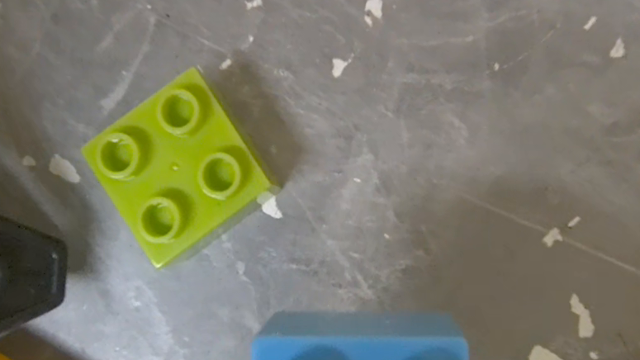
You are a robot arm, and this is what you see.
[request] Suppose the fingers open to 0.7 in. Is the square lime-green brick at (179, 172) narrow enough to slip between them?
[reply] no
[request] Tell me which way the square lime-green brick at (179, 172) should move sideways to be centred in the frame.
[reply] right
